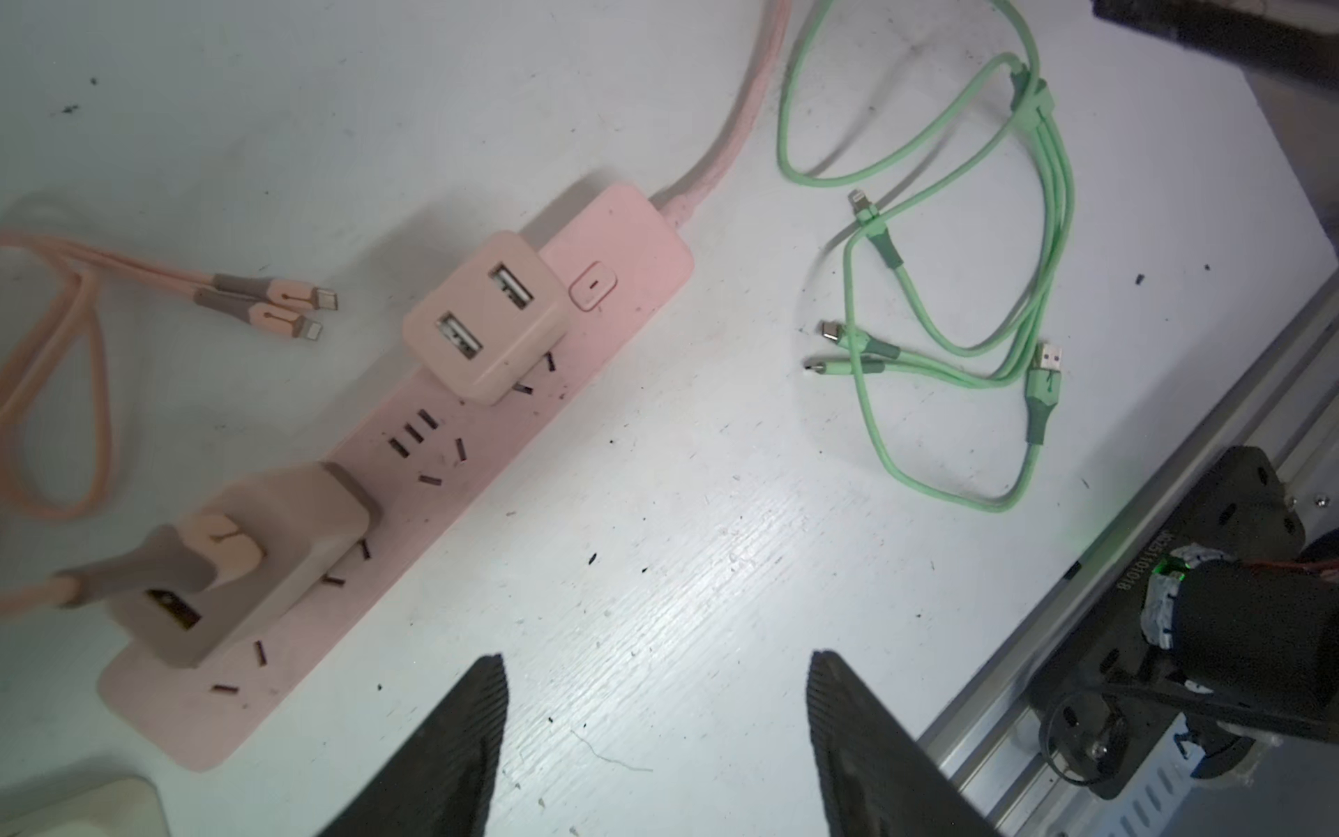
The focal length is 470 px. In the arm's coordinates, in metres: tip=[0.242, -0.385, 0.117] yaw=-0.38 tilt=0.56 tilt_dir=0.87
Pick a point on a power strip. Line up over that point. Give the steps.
Power strip: pixel (615, 239)
Where the gripper would land: (612, 556)
Gap right in the picture ~ -0.002 m
Gap up in the picture ~ 0.116 m
Picture right, in the arm's axes = (cos(yaw), sin(yaw)) = (cos(-0.38), sin(-0.38)) = (0.929, -0.371)
Picture up, in the arm's axes = (-sin(yaw), cos(yaw)) = (0.371, 0.929)
Move = gap right * picture right + gap up * picture up = -0.002 * (0.929, -0.371) + 0.116 * (0.371, 0.929) = (0.041, 0.109) m
Target = tip + move = (0.242, -0.385) + (0.041, 0.109) = (0.283, -0.276) m
Distance to move = sqrt(0.041**2 + 0.109**2) = 0.116 m
Already lined up (within 0.02 m)? 0.116 >= 0.02, so no
